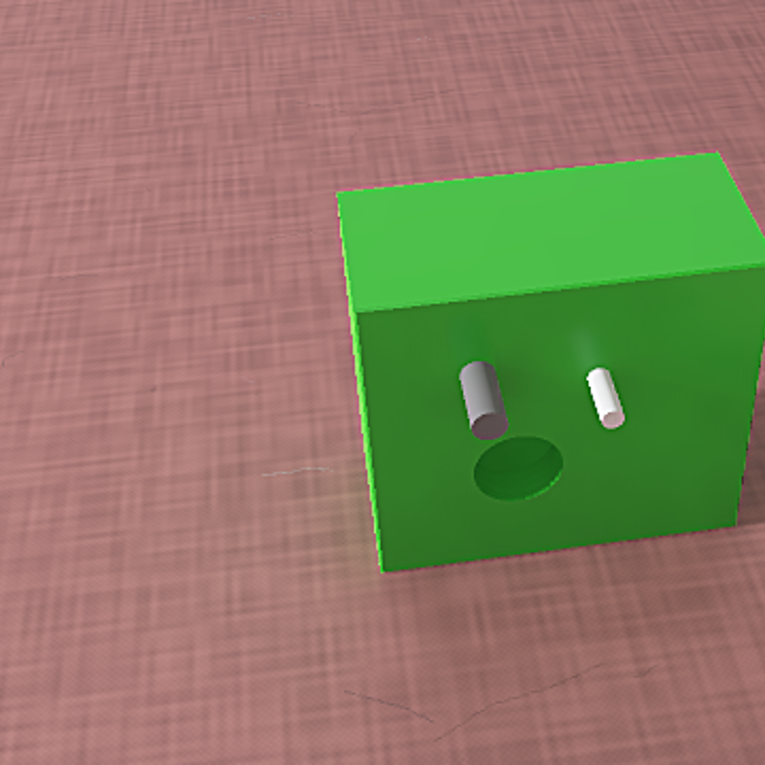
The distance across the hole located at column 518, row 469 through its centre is 18 millimetres.
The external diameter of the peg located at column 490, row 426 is 7 millimetres.
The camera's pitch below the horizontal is 41°.
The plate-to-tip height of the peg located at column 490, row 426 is 14 millimetres.
